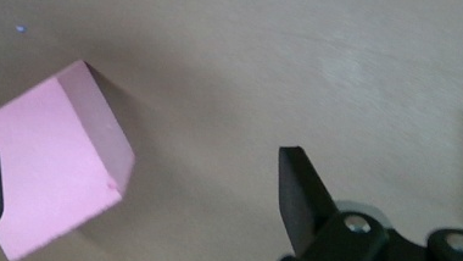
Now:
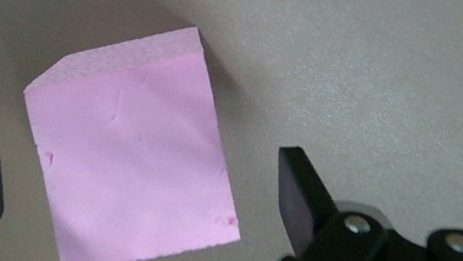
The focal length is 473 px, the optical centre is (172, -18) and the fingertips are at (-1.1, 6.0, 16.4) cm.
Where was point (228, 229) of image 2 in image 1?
[111, 193]
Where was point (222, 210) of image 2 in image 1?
[103, 181]
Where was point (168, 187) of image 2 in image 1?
[62, 176]
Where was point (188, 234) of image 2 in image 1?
[85, 205]
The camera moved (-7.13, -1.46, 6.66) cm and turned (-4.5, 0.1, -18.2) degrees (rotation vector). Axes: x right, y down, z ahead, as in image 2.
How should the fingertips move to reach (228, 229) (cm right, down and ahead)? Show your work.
Same point in image 1: (111, 193)
Lens distortion: small
Corrected for the turn = (111, 193) rotated by (4.5, -0.1, 18.2) degrees = (57, 122)
Disparity in x = 57 − 228 = -171 px
Pixels from centre = 57 − 172 = -115 px
Depth = (focal length × move right − pixels from centre × move ahead) ÷ disparity = (473 × (-7.13) − (-115) × 6.66) ÷ (-171) = (-3372.49 − (-765.9)) ÷ (-171) = -2606.59 ÷ (-171) = 15.2 cm
Right of the camera = (x − centre x) × depth ÷ focal length = (228 − 172) × 15.2 ÷ 473 = 1.8 cm
Down from the camera = (y − centre y) × depth ÷ focal length = (229 − (-18)) × 15.2 ÷ 473 = 7.9 cm
Offset = (right, down, depth) − fingertips = (1.8, 7.9, 15.2) − (-1.1, 6.0, 16.4) = (2.9, 1.9, -1.2) cm
Between the fingers? no
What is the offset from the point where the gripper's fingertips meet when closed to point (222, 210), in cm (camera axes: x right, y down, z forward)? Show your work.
Same point in image 1: (103, 181)
Lens distortion: small
Corrected for the turn = (103, 181) rotated by (4.5, -0.1, 18.2) degrees = (53, 109)
Disparity in x = 53 − 222 = -169 px
Pixels from centre = 53 − 172 = -119 px
Depth = (focal length × move right − pixels from centre × move ahead) ÷ disparity = (473 × (-7.13) − (-119) × 6.66) ÷ (-169) = (-3372.49 − (-792.54)) ÷ (-169) = -2579.95 ÷ (-169) = 15.3 cm
Right of the camera = (x − centre x) × depth ÷ focal length = (222 − 172) × 15.3 ÷ 473 = 1.6 cm
Down from the camera = (y − centre y) × depth ÷ focal length = (210 − (-18)) × 15.3 ÷ 473 = 7.4 cm
Offset = (right, down, depth) − fingertips = (1.6, 7.4, 15.3) − (-1.1, 6.0, 16.4) = (2.7, 1.4, -1.1) cm
Between the fingers? maybe
